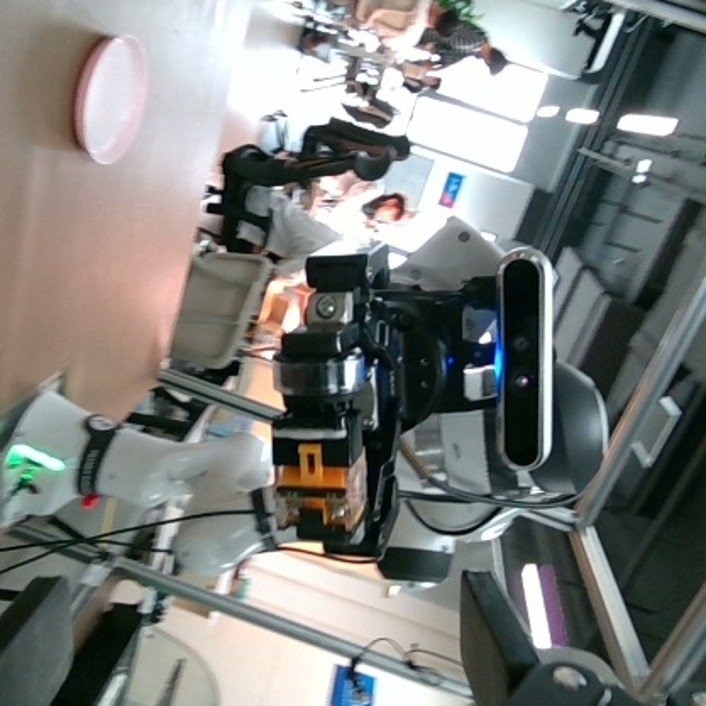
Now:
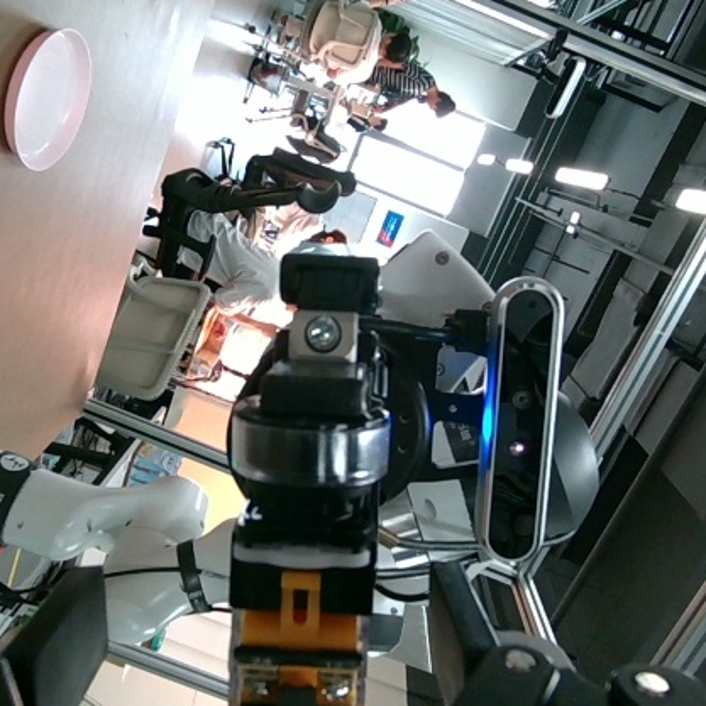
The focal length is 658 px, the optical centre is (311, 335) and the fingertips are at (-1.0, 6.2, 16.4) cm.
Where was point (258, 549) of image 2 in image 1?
[283, 430]
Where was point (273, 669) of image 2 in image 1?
[299, 500]
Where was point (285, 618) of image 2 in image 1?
[303, 470]
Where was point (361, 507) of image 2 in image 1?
[347, 408]
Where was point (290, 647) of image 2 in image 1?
[307, 486]
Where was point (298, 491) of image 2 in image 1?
[307, 398]
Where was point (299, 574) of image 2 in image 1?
[308, 444]
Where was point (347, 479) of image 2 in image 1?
[338, 390]
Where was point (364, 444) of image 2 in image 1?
[347, 369]
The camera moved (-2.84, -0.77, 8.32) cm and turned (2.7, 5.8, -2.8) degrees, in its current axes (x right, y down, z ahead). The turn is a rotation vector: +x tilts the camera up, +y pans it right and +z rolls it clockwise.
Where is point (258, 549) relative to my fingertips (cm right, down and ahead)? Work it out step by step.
Match in image 1: (283, 430)
Lens distortion: small
With the camera's turn undone = (283, 430) rotated by (-2.7, -5.8, 2.8) degrees = (210, 460)
Shift in y = 460 − 549 = -89 px
Pixels from centre = 460 − 335 = 125 px
Depth = (focal length × move down − pixels from centre × move ahead) / shift = (658 × (-0.77) − 125 × 8.32) / (-89) = (-506.66 − 1040) / (-89) = -1546.66 / (-89) = 17.4 cm
Right of the camera = (x − centre x) × depth / focal length = (258 − 311) × 17.4 / 658 = -1.4 cm
Down from the camera = (y − centre y) × depth / focal length = (549 − 335) × 17.4 / 658 = 5.7 cm
From the fingertips = (right, down, depth) − fingertips = (-1.4, 5.7, 17.4) − (-1.0, 6.2, 16.4) = (-0.4, -0.5, 1.0) cm
Between the fingers? maybe
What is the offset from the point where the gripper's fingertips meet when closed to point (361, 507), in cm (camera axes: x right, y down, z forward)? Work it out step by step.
Match in image 1: (347, 408)
Lens distortion: small
With the camera's turn undone = (347, 408) rotated by (-2.7, -5.8, 2.8) degrees = (276, 440)
Shift in x = 276 − 361 = -85 px
Pixels from centre = 276 − 311 = -35 px
Depth = (focal length × move right − pixels from centre × move ahead) / shift = (658 × (-2.84) − (-35) × 8.32) / (-85) = (-1868.72 − (-291.2)) / (-85) = -1577.52 / (-85) = 18.6 cm
Right of the camera = (x − centre x) × depth / focal length = (361 − 311) × 18.6 / 658 = 1.4 cm
Down from the camera = (y − centre y) × depth / focal length = (507 − 335) × 18.6 / 658 = 4.9 cm
From the fingertips = (right, down, depth) − fingertips = (1.4, 4.9, 18.6) − (-1.0, 6.2, 16.4) = (2.4, -1.3, 2.2) cm
Between the fingers? no
